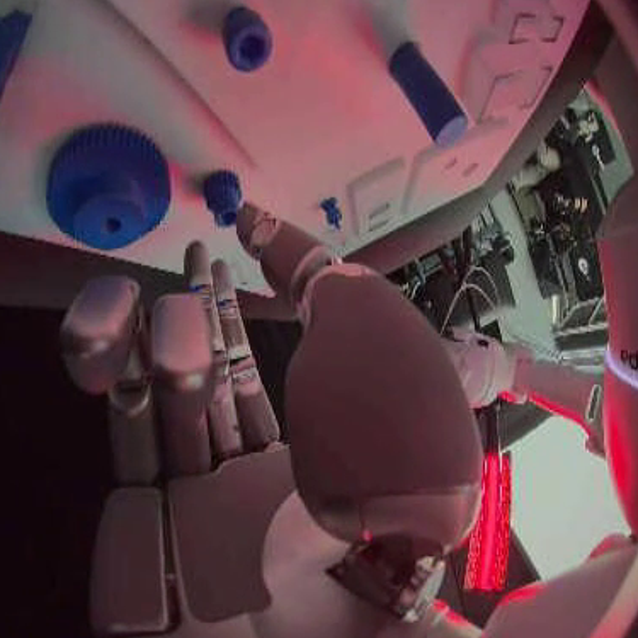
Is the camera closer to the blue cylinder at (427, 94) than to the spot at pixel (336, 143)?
Yes.
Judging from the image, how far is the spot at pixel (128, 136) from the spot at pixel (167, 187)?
1.1 in.
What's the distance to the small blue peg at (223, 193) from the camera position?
4.3 in.
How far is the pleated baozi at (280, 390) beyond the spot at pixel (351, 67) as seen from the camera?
Not visible.
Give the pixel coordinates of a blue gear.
(109, 182)
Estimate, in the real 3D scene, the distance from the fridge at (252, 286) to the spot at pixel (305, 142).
Not visible.
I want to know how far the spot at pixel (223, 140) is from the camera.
3.7 in.
